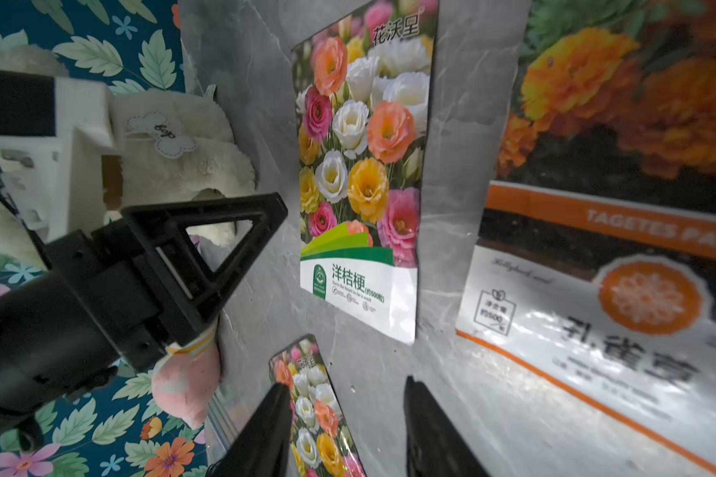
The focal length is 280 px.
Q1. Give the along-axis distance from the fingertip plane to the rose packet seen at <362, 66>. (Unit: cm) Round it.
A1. about 12 cm

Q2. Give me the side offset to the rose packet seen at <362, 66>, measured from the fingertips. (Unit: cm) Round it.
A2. right by 1 cm

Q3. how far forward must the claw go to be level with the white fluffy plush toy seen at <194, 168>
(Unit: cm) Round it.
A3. about 20 cm

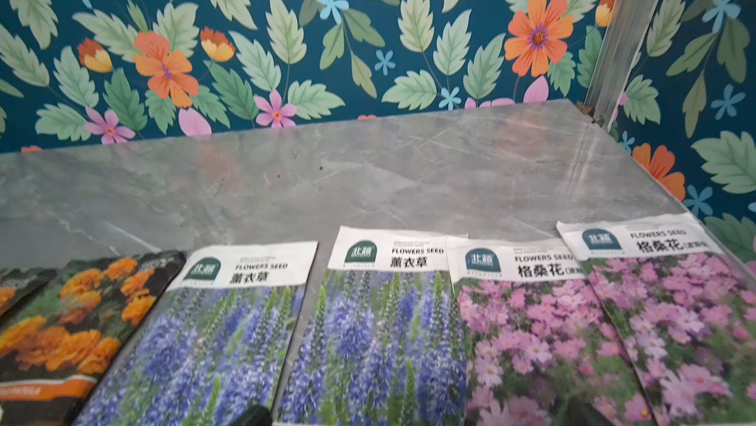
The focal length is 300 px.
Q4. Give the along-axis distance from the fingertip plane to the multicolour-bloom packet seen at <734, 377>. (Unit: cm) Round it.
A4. about 6 cm

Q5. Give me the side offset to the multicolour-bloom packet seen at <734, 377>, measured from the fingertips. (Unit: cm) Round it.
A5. right by 17 cm

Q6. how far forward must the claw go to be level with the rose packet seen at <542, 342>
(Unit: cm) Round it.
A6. about 8 cm

